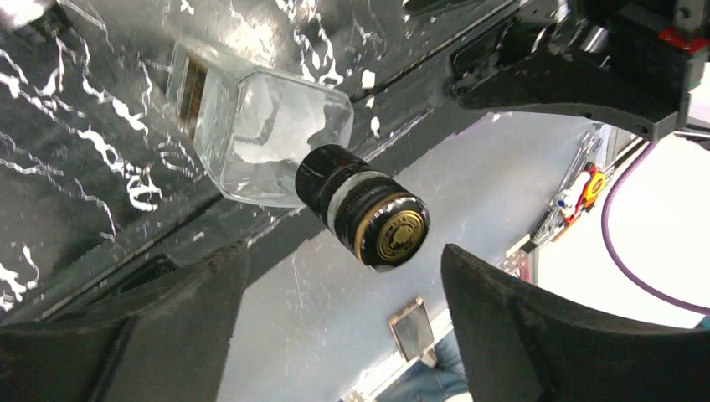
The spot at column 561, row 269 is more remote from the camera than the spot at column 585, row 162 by 15.3 centimeters.
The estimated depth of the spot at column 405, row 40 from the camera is 41.4 centimeters.
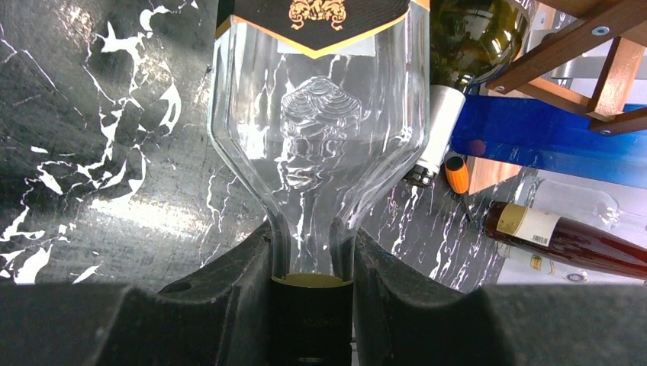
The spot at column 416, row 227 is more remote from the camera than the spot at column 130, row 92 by 25.5 centimeters.
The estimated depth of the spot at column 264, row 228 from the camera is 12.6 centimeters.
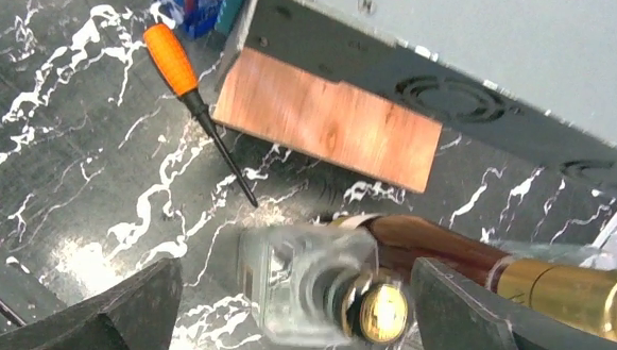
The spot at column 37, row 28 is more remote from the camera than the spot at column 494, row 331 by 32.7 centimeters.
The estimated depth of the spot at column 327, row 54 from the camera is 14.8 centimeters.
